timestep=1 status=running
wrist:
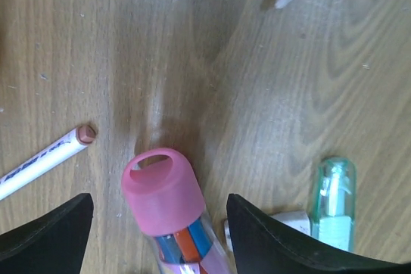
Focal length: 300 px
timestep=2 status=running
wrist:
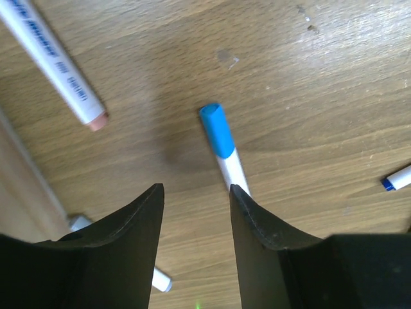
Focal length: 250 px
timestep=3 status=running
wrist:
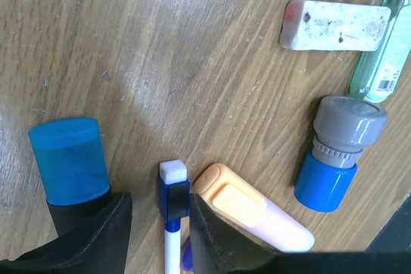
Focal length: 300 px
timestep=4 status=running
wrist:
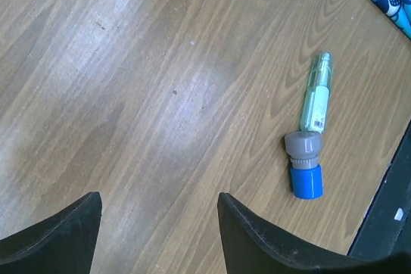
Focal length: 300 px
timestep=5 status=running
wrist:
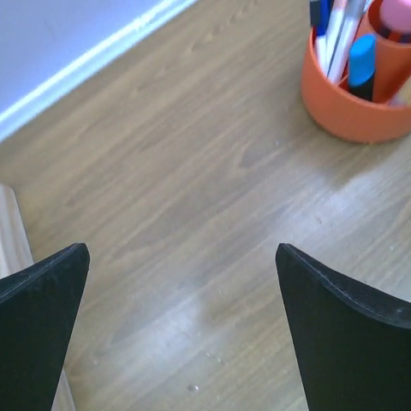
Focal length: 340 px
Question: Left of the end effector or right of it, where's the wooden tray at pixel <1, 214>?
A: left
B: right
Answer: A: left

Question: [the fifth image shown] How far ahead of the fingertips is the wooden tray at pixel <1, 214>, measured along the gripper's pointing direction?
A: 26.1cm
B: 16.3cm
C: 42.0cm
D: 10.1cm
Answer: B: 16.3cm

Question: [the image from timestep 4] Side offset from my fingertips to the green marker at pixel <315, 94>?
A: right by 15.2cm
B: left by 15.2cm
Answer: A: right by 15.2cm

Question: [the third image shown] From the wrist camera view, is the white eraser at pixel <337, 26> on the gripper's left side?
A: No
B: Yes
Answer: A: No

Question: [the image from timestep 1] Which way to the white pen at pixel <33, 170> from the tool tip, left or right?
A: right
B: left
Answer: B: left

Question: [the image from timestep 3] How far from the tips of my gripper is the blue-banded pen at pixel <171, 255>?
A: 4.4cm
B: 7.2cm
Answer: A: 4.4cm

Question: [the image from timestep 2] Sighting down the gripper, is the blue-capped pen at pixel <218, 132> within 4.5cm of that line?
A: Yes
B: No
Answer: A: Yes

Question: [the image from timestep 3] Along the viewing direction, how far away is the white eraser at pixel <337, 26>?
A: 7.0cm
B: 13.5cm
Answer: B: 13.5cm

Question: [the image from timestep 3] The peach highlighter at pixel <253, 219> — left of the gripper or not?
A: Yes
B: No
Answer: B: No

